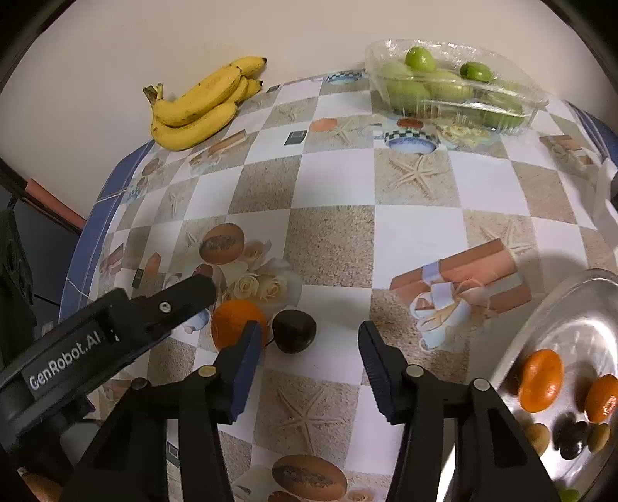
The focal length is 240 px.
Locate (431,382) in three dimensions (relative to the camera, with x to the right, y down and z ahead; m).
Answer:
(0.043, 0.040, 0.067)

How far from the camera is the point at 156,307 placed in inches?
3.50

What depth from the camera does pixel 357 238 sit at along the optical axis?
0.527 feet

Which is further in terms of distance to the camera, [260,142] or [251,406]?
[260,142]

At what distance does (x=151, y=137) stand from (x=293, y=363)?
0.576 metres

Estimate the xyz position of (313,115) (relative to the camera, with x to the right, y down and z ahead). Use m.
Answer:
(0.007, -0.170, 0.230)

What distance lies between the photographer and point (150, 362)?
0.185 meters

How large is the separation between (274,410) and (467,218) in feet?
0.619

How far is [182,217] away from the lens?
23.6cm

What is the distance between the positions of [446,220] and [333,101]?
0.198 m

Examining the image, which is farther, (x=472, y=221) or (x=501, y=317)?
(x=472, y=221)

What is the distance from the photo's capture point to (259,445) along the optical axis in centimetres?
13.0

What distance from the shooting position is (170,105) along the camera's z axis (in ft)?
0.846

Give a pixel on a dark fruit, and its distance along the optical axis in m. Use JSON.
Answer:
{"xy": [294, 330], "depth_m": 0.136}

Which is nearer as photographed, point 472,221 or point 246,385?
point 246,385

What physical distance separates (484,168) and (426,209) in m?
0.076

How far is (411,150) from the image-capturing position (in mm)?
171

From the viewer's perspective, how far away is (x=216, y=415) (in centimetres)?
6.2

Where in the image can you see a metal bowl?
[572,309]
